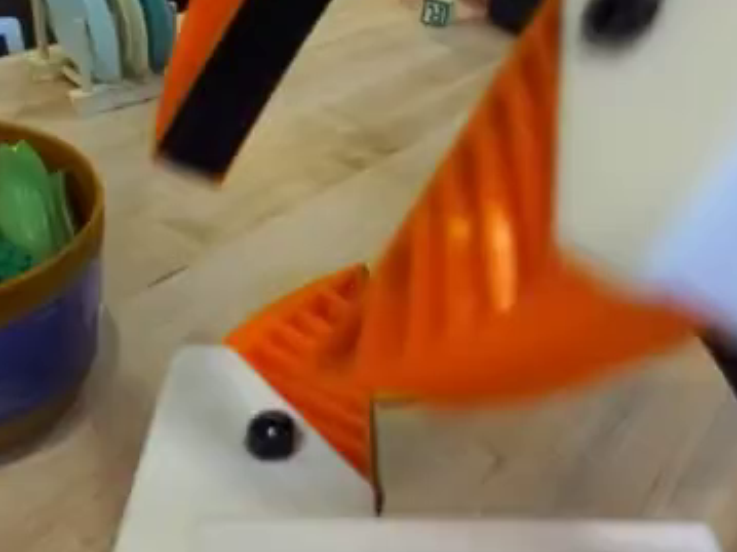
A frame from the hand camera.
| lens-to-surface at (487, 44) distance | 81 centimeters |
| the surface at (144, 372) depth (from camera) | 37 centimeters |
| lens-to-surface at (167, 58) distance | 58 centimeters |
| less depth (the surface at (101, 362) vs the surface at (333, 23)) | the surface at (101, 362) |
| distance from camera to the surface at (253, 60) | 19 centimeters |
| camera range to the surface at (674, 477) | 37 centimeters |
